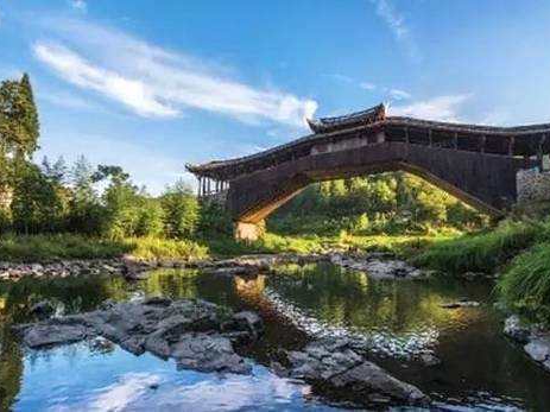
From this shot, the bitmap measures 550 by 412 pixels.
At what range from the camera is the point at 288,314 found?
14.0 metres

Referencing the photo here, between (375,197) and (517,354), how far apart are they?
59.6 meters

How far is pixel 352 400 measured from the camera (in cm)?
700

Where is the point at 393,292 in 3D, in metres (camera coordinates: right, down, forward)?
(4.22, 3.08, 18.45)

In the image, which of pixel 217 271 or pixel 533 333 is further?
pixel 217 271

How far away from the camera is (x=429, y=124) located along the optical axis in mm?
33972

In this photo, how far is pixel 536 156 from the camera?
30.6m

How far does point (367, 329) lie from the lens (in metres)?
11.8

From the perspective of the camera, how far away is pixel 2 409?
21.7 feet

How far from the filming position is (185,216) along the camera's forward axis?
128 ft

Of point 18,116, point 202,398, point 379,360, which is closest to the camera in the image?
point 202,398

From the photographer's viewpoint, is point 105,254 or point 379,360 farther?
point 105,254

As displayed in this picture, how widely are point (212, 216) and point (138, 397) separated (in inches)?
1446

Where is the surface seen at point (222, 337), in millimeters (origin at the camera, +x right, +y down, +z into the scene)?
(-1031, 2602, 10246)

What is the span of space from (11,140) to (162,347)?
110ft

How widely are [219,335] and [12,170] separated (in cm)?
2779

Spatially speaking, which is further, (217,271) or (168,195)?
(168,195)

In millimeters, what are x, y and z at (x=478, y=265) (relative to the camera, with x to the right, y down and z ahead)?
(9165, 2680, 23469)

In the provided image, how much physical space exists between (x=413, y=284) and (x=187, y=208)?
22092 millimetres

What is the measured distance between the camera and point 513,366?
8717 millimetres

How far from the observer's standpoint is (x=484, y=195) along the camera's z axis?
31637 mm

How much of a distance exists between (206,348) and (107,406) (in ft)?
8.93

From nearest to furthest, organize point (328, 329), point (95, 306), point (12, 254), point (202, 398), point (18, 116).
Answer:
point (202, 398)
point (328, 329)
point (95, 306)
point (12, 254)
point (18, 116)
